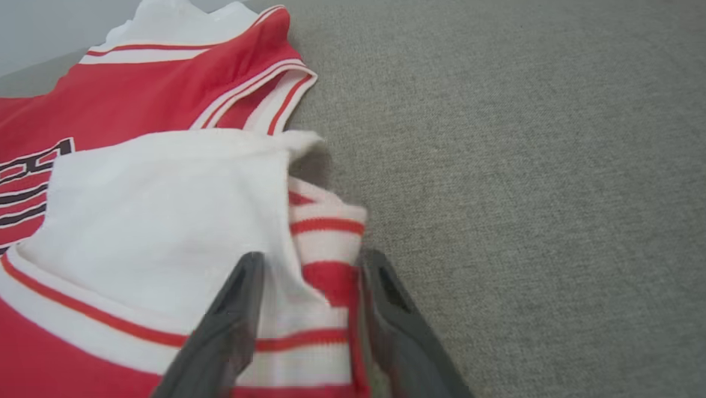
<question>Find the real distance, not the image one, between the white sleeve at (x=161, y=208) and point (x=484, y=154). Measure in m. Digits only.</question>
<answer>0.125</answer>
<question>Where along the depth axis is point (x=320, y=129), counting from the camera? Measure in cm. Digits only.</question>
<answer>17.6</answer>
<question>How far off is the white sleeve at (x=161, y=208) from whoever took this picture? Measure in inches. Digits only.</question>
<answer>5.0</answer>
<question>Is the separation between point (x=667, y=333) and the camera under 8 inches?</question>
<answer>Yes</answer>
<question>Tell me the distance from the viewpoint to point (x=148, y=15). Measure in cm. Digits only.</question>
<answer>26.1</answer>
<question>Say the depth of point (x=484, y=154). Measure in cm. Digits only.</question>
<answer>15.3</answer>
